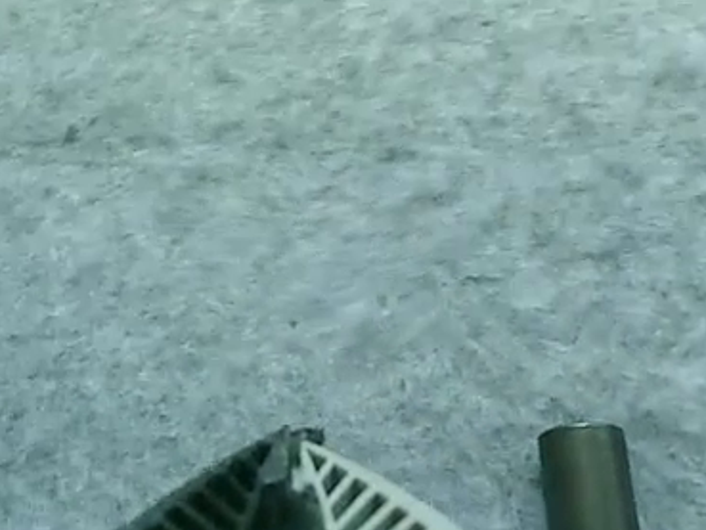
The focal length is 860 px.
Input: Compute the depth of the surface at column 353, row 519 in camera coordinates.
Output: 0.099 m
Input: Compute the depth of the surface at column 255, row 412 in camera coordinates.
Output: 0.201 m
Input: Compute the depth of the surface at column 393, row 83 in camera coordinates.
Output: 0.235 m
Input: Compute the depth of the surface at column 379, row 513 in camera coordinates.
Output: 0.100 m
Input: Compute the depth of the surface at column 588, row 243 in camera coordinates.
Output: 0.205 m
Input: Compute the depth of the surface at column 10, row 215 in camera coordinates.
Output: 0.238 m
